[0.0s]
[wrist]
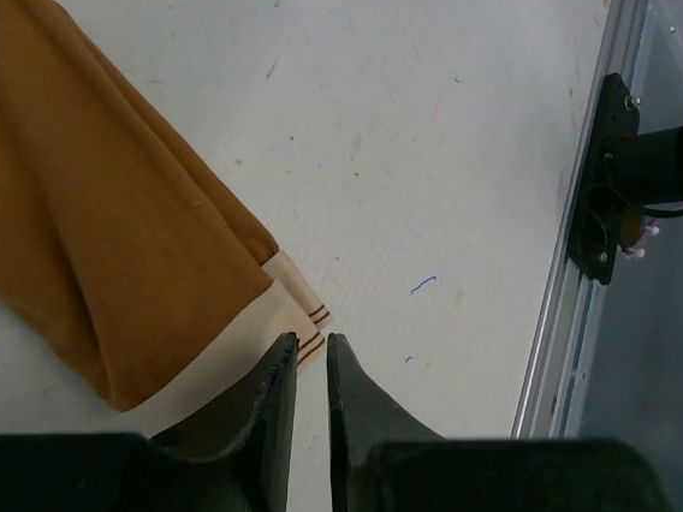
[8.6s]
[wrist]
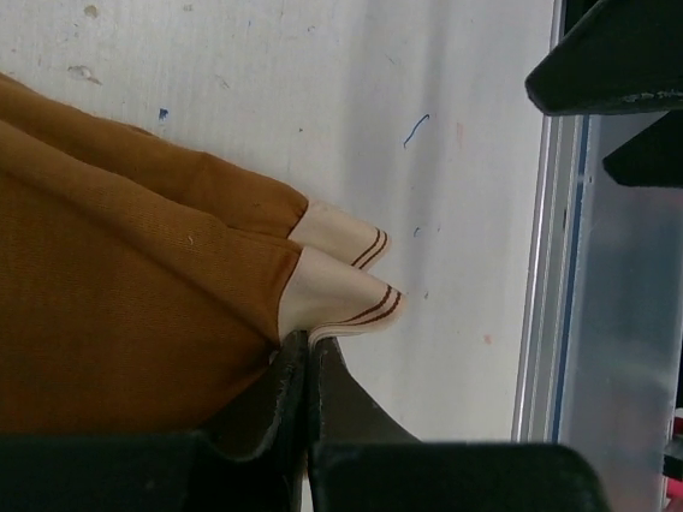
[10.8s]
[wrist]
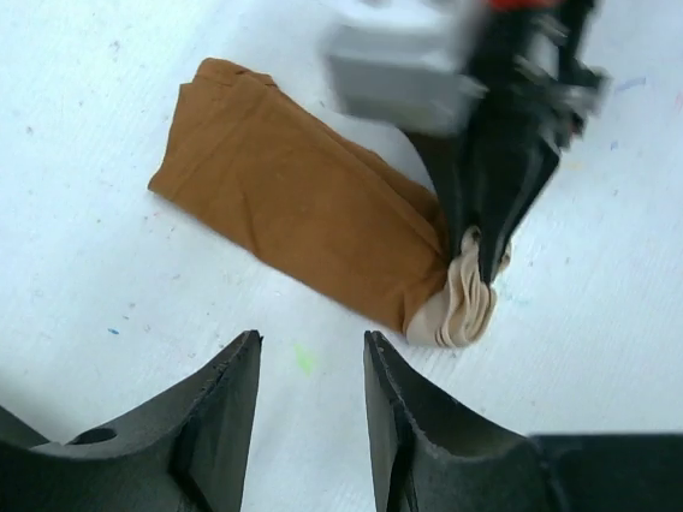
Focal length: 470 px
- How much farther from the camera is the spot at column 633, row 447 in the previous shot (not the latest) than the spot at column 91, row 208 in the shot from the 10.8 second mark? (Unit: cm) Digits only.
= 24.1
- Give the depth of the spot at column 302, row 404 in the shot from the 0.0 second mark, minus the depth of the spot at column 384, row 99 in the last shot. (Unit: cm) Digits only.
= 7.4
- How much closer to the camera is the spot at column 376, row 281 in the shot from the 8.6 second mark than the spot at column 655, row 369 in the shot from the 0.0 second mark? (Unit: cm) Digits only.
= 36.6
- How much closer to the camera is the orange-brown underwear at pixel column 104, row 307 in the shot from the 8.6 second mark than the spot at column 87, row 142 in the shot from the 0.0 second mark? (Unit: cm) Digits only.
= 4.3
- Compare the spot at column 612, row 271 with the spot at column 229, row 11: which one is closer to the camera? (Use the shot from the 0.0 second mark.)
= spot at column 229, row 11
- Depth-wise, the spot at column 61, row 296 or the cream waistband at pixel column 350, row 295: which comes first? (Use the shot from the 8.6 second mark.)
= spot at column 61, row 296
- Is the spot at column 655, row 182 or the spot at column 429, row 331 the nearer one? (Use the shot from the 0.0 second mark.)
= spot at column 429, row 331
